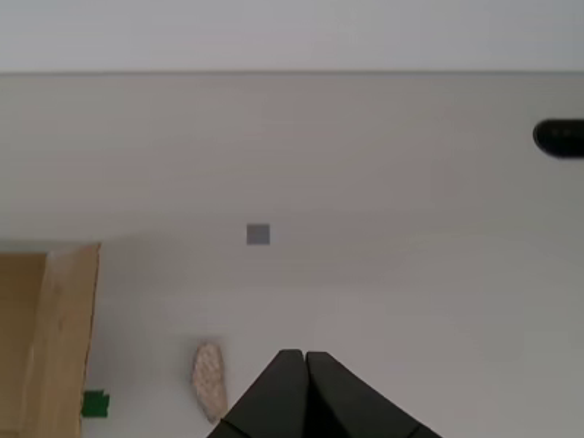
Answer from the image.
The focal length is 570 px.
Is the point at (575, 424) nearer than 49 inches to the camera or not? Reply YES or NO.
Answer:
YES.
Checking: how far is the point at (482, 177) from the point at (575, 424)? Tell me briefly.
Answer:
approx 11.2 inches
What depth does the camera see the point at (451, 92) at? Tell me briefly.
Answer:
It's about 29.5 inches away.
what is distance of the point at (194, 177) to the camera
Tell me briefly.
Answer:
It's roughly 25.6 inches from the lens.
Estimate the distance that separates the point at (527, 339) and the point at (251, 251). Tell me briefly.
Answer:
It comes to 11.4 inches.
